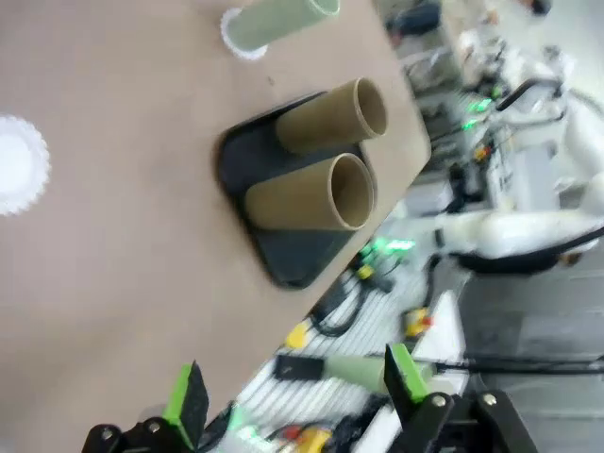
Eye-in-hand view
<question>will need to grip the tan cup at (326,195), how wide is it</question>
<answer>Approximately 7.1 cm.</answer>
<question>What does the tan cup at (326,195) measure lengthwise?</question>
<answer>Approximately 16.1 cm.</answer>
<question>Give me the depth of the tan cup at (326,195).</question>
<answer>Approximately 34.4 cm.</answer>
